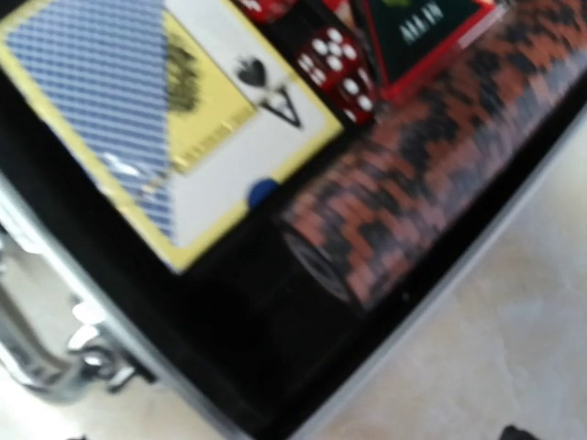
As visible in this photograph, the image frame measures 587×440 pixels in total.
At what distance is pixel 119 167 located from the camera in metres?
0.12

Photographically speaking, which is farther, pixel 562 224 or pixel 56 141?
pixel 562 224

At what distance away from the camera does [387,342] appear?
0.13 meters

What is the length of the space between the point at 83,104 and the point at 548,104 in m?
0.14

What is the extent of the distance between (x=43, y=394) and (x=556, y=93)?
0.20 meters

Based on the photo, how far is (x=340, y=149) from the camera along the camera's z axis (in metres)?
0.14

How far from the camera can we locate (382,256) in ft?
0.39

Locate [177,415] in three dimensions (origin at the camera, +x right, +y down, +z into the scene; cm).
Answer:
(-3.7, 6.4, 14.4)

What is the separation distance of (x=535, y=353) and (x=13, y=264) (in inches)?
7.89

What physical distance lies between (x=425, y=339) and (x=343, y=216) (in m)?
0.07

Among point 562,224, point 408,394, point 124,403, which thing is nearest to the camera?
point 124,403

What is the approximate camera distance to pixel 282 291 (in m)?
0.14

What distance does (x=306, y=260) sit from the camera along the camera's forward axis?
0.14 metres

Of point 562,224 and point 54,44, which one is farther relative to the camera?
point 562,224

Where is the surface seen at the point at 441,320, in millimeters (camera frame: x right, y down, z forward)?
(57, 38, 169)

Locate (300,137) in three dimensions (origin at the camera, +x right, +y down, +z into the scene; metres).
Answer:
(0.003, -0.024, 0.135)

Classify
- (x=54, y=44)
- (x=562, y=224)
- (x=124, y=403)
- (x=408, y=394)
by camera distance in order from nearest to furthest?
(x=54, y=44) < (x=124, y=403) < (x=408, y=394) < (x=562, y=224)

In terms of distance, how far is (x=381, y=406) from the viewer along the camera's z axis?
0.528 feet

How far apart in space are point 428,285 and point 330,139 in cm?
5.3

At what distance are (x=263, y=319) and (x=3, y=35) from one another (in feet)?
0.38

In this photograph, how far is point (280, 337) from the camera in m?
0.14

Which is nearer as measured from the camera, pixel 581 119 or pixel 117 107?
pixel 117 107

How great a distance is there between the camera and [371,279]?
0.12m
